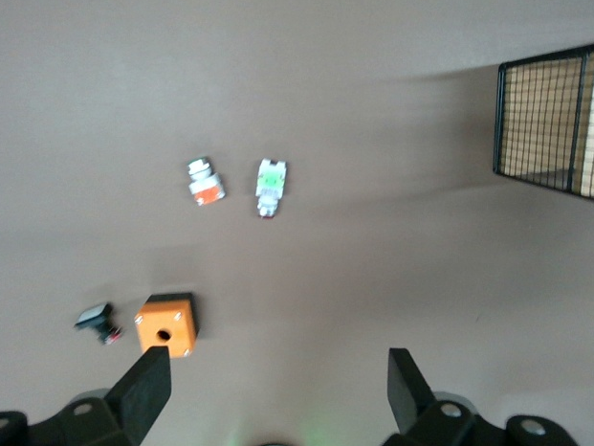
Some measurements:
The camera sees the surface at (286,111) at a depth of 53 cm.
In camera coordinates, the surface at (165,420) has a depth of 68 cm.
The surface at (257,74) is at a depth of 51 cm.
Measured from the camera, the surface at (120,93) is 51 cm away.
